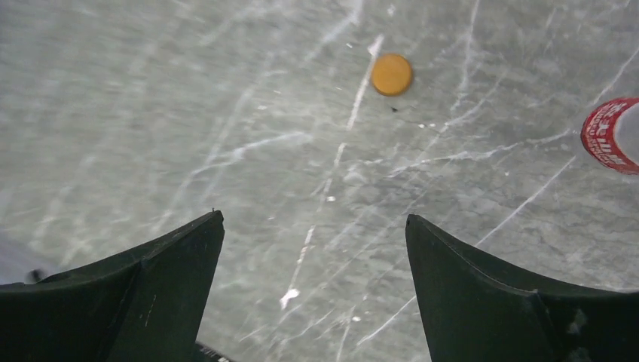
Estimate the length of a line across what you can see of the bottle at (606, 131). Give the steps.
Actual size ~ 5.0 cm
Opposite edges: (606, 101), (606, 167)
Size in the image = 167 - 101 = 66 px
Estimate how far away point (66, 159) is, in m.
0.446
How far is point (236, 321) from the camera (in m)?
0.417
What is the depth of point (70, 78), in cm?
42.6
